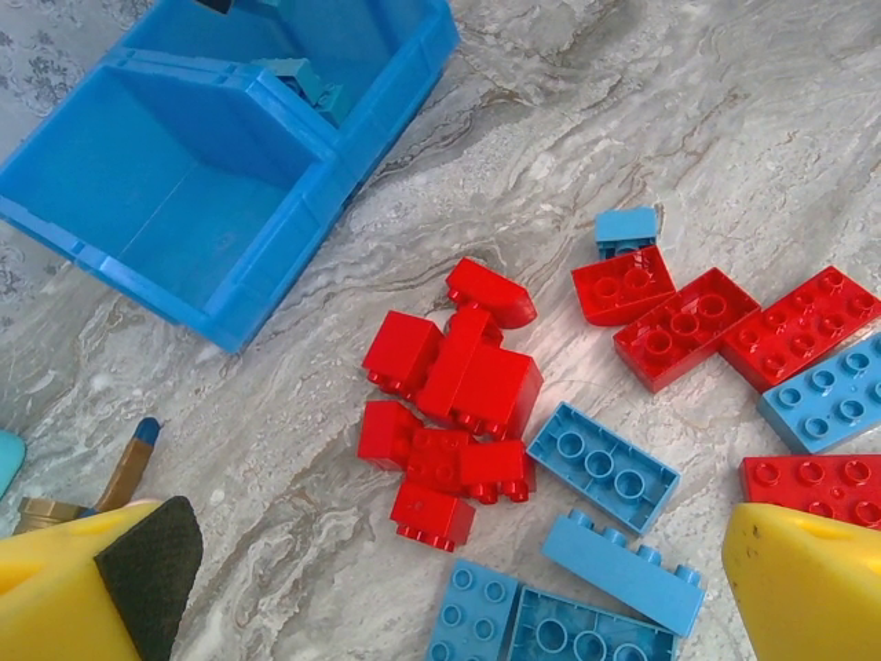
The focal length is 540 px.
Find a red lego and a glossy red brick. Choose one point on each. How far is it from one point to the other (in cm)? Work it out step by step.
Red lego: pixel (818, 316), depth ~ 25.2 cm
Glossy red brick: pixel (830, 485), depth ~ 22.1 cm
Offset across the image ~ 7.3 cm
Depth offset = 25.2 - 22.1 = 3.1 cm
Straight-line distance = sqrt(offset across the image**2 + depth offset**2) = sqrt(7.3**2 + 3.1**2) = 7.9 cm
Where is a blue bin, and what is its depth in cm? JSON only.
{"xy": [185, 178], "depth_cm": 51.2}
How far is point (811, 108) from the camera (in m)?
0.32
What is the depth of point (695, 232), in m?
0.31
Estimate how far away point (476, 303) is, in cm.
30.7
